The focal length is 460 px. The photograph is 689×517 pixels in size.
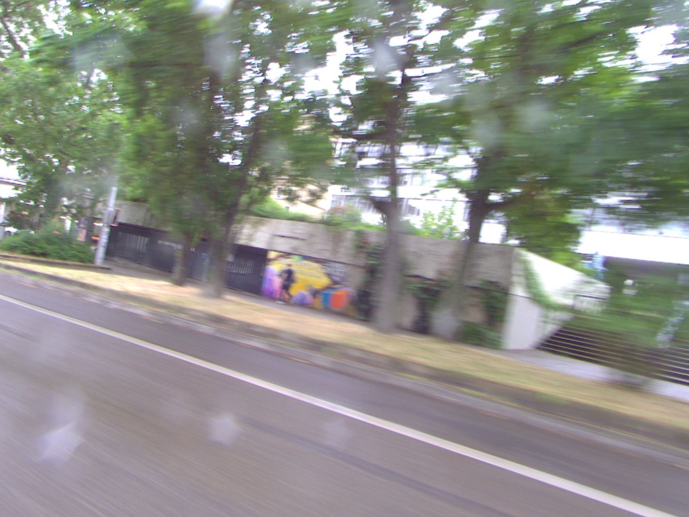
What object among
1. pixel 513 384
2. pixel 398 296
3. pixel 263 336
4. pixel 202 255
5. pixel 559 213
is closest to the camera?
pixel 513 384

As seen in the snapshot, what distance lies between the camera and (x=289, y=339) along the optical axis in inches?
351

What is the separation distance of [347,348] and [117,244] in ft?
110

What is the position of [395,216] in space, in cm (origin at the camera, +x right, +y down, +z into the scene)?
(107, -84, 972)

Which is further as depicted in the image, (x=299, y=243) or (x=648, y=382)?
(x=299, y=243)

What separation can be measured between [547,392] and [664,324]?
6.17 ft

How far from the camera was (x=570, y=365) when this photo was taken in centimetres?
1439

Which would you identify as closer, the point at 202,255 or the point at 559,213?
the point at 559,213

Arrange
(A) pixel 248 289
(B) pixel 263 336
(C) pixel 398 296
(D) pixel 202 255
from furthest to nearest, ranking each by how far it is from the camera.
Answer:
(D) pixel 202 255 > (A) pixel 248 289 > (C) pixel 398 296 > (B) pixel 263 336

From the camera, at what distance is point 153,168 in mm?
13411

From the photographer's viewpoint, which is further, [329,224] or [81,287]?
[329,224]

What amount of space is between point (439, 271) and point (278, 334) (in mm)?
9688

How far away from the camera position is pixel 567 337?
17.8m

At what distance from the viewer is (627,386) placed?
7.60 m

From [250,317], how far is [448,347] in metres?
4.44

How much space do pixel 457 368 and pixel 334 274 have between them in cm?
1284

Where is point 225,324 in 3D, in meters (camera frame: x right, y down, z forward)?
(-2.57, 1.37, 9.70)

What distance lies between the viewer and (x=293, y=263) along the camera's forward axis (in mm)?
21764

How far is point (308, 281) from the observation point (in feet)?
69.2

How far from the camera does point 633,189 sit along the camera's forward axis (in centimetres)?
935

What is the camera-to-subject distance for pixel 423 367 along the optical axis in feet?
24.9

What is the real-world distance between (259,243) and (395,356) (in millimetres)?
16559

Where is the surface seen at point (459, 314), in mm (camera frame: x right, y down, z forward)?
(2498, 1174, 10123)
